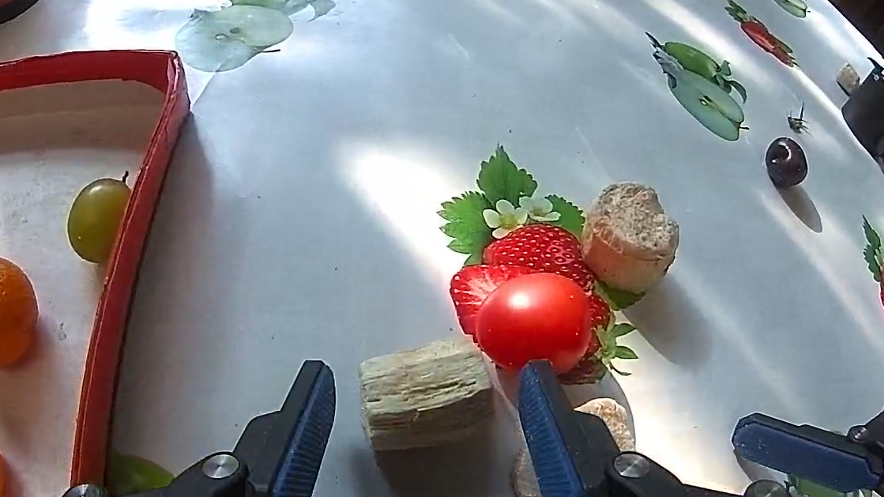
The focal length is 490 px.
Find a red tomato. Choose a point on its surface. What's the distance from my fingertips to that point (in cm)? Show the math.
Where the fingertips would meet: at (424, 373), depth ≈ 13.1 cm
Red tomato: at (539, 314), depth ≈ 13.3 cm
Forward = object depth - fingertip depth = 13.3 - 13.1 = 0.2 cm
Right of the fingertips ≈ 3.2 cm
Down from the fingertips ≈ -1.6 cm
Total distance = sqrt(forward^2 + right^2 + down^2) = sqrt(0.2^2 + 3.2^2 + (-1.6)^2) = 3.6 cm
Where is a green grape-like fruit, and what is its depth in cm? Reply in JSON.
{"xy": [95, 211], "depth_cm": 13.0}
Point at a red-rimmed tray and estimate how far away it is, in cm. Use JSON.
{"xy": [35, 133], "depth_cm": 16.4}
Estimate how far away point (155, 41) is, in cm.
20.6
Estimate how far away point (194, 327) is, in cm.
14.0
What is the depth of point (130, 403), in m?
0.124
